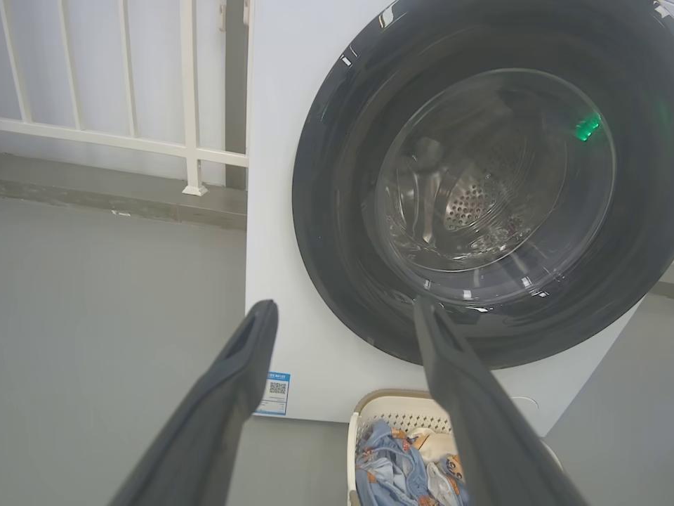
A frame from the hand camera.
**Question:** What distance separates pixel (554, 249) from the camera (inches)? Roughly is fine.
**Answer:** Around 19 inches.

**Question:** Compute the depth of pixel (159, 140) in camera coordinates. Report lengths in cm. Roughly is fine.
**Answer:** Around 112 centimeters.

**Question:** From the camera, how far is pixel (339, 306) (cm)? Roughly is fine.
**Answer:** Around 46 centimeters.

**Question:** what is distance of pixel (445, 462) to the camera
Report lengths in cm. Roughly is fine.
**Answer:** Around 50 centimeters.

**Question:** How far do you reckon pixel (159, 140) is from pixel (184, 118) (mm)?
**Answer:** Around 120 millimeters.

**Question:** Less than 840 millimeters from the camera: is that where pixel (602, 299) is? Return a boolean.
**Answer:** True

